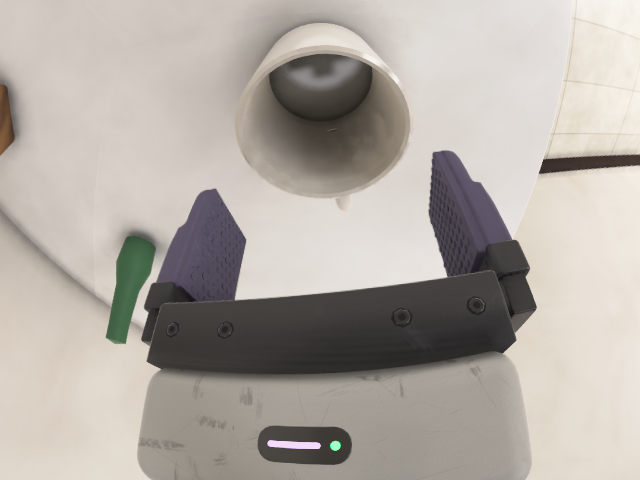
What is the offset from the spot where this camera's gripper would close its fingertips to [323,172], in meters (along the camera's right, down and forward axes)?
(-0.001, -0.025, 0.051)

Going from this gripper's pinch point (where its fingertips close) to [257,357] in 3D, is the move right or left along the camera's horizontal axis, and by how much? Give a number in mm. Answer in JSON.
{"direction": "left", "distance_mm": 18}

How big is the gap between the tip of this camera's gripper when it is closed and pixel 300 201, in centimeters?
17.4

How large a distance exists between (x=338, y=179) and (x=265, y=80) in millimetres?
89

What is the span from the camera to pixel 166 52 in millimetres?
169

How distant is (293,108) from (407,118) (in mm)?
115

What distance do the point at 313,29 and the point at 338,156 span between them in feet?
0.282

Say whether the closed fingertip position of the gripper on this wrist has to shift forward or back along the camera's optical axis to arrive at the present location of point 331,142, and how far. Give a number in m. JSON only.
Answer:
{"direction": "forward", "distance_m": 0.072}

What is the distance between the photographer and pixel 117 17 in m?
0.136

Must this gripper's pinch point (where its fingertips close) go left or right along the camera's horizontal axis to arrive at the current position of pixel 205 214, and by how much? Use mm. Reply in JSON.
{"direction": "left", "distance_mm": 51}

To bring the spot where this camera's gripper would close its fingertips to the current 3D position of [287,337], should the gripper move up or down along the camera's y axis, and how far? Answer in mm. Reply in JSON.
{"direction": "down", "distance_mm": 41}

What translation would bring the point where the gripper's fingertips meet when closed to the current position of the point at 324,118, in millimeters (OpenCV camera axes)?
(0, -81, 91)

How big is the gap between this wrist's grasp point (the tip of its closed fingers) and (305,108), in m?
0.121

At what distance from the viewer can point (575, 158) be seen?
1.115 m

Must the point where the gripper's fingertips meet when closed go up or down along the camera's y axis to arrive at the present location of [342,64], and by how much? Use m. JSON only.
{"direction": "up", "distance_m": 0.111}

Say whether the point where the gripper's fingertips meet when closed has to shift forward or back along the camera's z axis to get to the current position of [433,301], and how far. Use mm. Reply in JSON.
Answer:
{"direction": "back", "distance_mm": 69}

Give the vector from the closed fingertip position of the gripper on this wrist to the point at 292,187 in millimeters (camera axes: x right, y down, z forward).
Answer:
(-19, -12, 35)

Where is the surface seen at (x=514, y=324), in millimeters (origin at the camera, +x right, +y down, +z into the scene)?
(55, 24, 66)

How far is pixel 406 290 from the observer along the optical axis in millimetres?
65

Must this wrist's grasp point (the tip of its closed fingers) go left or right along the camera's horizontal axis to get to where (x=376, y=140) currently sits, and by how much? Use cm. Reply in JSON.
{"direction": "right", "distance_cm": 3.2}
